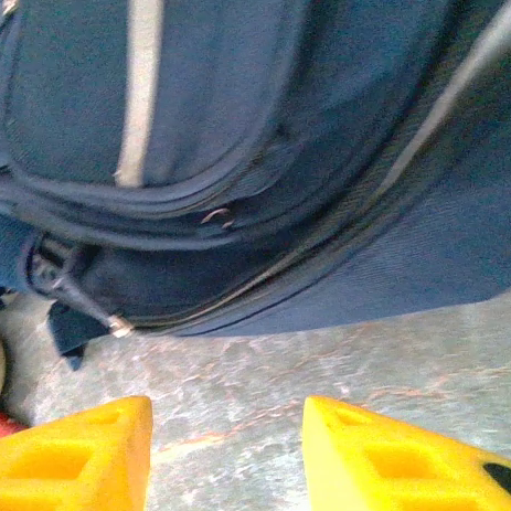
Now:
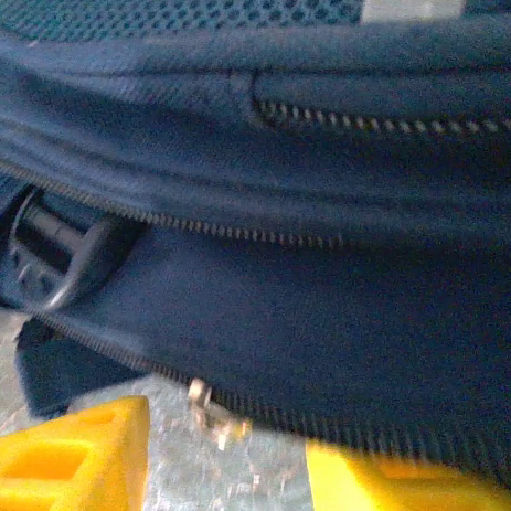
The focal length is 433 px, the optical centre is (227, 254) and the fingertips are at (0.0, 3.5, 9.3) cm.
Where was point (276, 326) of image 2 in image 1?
[162, 287]
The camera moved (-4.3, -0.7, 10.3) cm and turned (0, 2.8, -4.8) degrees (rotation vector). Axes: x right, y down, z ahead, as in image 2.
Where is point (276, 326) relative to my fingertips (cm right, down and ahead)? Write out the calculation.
Match in image 1: (162, 287)
Lens distortion: small
Without the rotation = (162, 287) rotated by (0, -2.8, 4.8) degrees = (138, 281)
Parallax in x = 138 - 276 = -138 px
Pixels from centre = 138 - 227 = -89 px
Depth = (focal length * move right - pixels from centre * move ahead) / parallax = (433 * (-4.3) - (-89) * 10.3) / (-138) = (-1861.9 - (-916.7)) / (-138) = -945.2 / (-138) = 6.8 cm
Right of the camera = (x - centre x) * depth / focal length = (276 - 227) * 6.8 / 433 = 0.8 cm
Down from the camera = (y - centre y) * depth / focal length = (326 - 254) * 6.8 / 433 = 1.1 cm
From the fingertips = (right, down, depth) - fingertips = (0.8, 1.1, 6.8) - (0.0, 3.5, 9.3) = (0.8, -2.4, -2.5) cm
Between the fingers? no
